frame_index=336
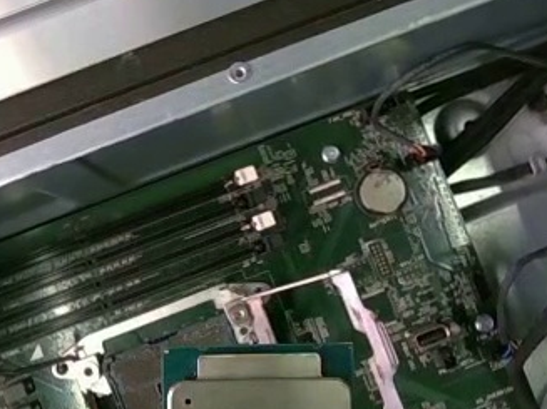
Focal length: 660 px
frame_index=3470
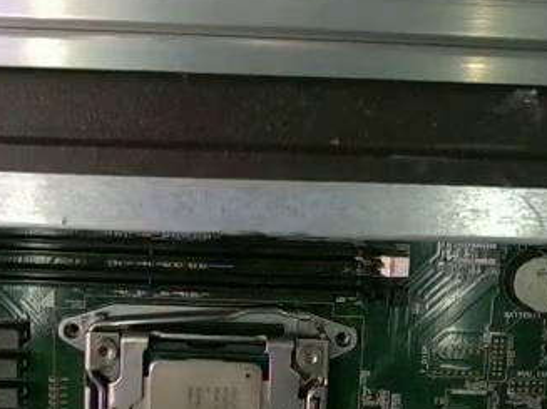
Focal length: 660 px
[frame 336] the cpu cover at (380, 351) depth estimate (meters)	0.296
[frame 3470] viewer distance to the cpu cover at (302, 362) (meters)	0.225
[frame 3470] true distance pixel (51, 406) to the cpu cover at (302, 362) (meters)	0.089
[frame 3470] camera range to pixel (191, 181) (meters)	0.076
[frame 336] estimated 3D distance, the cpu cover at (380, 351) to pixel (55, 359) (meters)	0.143
